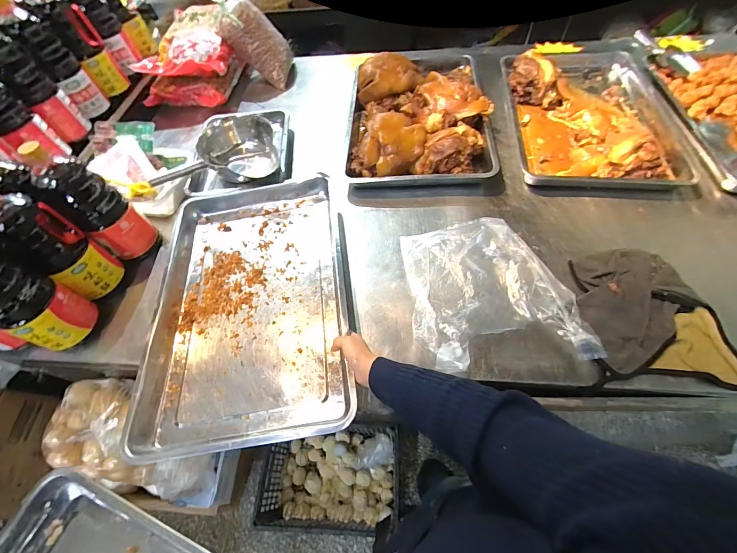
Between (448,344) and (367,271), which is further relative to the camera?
(367,271)

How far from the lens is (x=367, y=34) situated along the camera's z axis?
217.1 cm

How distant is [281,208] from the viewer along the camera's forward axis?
2.745 feet

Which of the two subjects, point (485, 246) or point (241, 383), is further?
point (485, 246)

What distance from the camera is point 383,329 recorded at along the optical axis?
65.7 centimetres

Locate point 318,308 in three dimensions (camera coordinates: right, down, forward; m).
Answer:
(-0.103, 0.065, 0.667)

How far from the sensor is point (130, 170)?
0.865m

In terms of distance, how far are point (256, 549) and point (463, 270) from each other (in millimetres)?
1226

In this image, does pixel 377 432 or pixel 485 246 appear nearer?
pixel 485 246

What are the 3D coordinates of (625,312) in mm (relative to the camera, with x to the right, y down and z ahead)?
(501, 70, 628)

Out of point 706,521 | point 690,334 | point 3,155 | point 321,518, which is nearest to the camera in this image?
point 706,521

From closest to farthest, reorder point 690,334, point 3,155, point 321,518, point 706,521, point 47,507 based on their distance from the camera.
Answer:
point 706,521, point 47,507, point 690,334, point 3,155, point 321,518

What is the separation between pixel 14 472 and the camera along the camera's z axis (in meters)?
0.838

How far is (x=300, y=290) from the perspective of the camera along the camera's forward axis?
27.55 inches

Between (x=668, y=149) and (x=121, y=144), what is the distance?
1.428 meters

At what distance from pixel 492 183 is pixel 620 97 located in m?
0.548

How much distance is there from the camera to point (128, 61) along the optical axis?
103.4cm

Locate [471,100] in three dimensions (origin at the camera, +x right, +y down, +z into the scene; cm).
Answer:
(27.7, -47.2, 86.9)

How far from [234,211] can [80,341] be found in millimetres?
431

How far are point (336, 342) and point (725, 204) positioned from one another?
3.133 feet

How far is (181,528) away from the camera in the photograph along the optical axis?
3.895 ft

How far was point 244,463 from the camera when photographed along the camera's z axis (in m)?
1.267

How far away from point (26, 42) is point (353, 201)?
2.893ft
